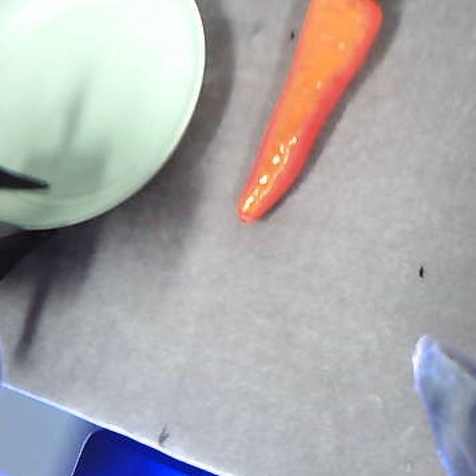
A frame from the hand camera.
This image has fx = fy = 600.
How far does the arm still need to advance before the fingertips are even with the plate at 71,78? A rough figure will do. ~31 cm.
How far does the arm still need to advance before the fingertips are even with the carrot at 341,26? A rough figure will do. ~23 cm.
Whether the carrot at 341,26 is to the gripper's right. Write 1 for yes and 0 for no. 1
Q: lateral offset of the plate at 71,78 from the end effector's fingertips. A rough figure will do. Left: 10 cm.
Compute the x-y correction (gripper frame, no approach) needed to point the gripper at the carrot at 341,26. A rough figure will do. Right: 7 cm and up: 6 cm.
